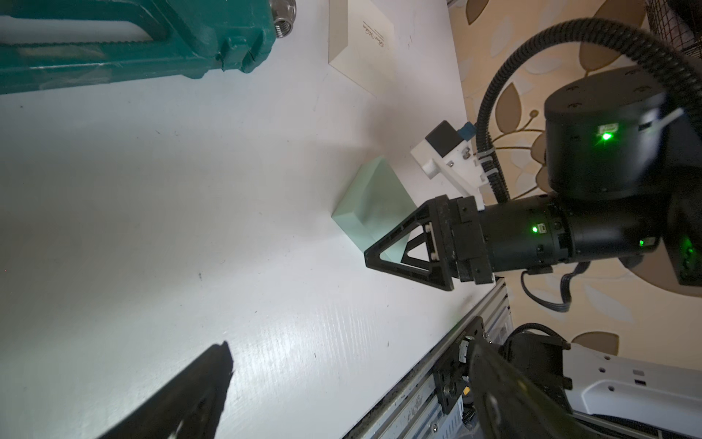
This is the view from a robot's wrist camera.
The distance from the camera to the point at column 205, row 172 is 0.194 m.
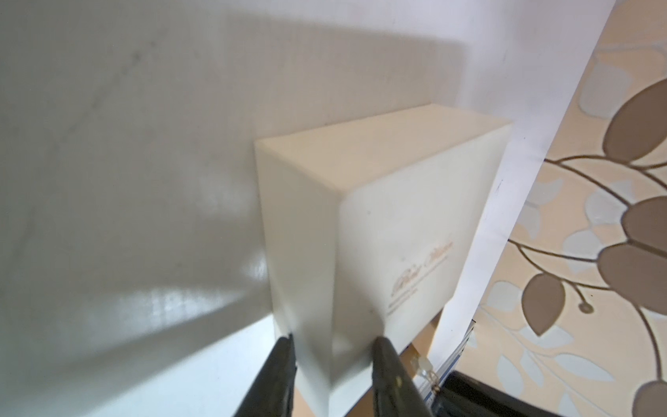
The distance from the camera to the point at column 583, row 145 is 0.387 m.
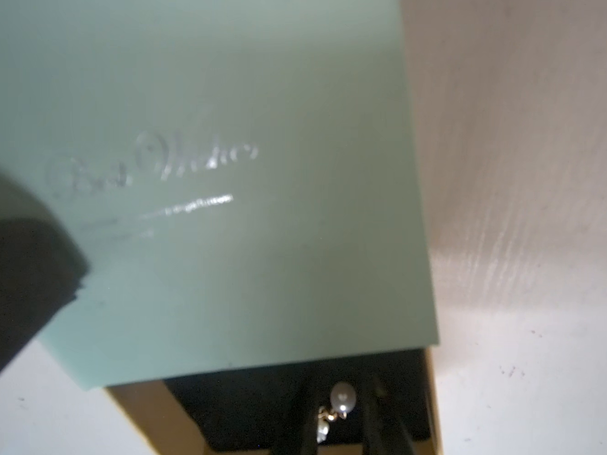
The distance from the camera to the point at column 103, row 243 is 0.062 m.
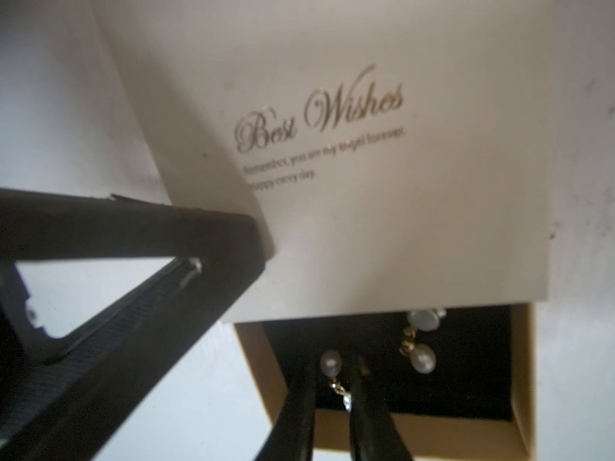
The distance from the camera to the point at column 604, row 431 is 0.098 m.
